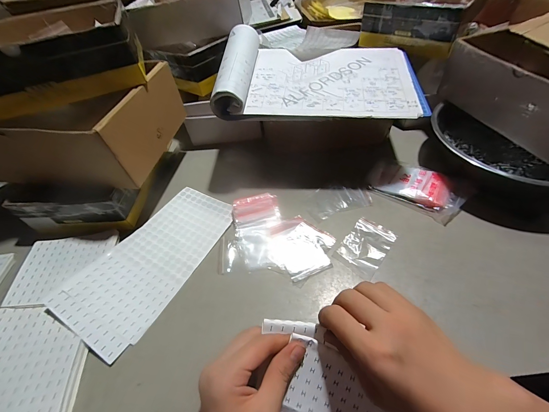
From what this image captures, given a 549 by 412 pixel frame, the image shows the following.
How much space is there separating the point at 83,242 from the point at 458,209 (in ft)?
1.934

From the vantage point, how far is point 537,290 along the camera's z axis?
1.038 ft

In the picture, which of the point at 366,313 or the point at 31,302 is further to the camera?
the point at 31,302

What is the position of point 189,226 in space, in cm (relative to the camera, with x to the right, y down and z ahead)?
(-14.1, 3.3, 42.0)

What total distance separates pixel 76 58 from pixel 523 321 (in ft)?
2.090

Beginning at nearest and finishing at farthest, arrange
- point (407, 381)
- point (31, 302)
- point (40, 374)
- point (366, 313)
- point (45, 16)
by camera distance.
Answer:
point (407, 381) → point (366, 313) → point (40, 374) → point (31, 302) → point (45, 16)

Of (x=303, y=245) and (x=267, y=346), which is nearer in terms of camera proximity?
(x=267, y=346)

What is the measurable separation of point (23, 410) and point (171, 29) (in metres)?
0.683

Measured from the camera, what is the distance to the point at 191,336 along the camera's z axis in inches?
12.58

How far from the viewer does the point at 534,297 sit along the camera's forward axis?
313 mm

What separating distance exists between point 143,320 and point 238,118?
1.025 ft

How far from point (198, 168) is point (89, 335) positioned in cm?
32.3

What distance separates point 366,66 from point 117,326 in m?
0.565

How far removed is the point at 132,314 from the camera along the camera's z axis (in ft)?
1.089

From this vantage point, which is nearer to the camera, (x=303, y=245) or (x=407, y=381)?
(x=407, y=381)

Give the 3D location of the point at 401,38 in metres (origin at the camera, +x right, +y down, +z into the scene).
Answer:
(0.247, -0.325, 0.495)

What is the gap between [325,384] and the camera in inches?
9.72

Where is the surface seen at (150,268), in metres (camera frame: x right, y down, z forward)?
(-0.182, 0.091, 0.374)

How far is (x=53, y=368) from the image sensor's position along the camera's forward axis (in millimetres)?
290

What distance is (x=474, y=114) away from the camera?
1.444 feet

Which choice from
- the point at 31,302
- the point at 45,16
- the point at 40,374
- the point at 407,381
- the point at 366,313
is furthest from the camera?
the point at 45,16

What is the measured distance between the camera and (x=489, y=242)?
37.0 centimetres

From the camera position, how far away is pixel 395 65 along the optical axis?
0.459 metres
